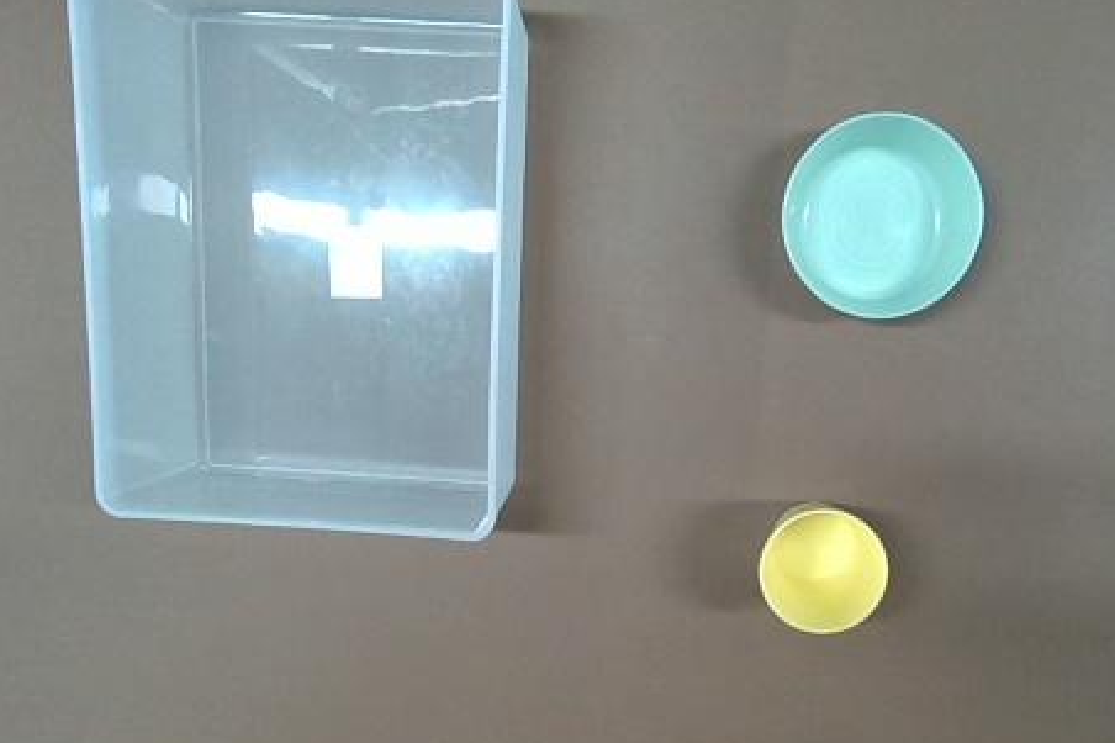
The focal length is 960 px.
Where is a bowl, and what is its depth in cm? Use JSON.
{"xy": [881, 208], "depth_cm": 60.9}
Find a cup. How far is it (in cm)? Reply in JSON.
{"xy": [822, 561], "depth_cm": 64.2}
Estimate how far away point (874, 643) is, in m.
0.665
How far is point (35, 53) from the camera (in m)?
0.608
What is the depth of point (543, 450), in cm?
64.8
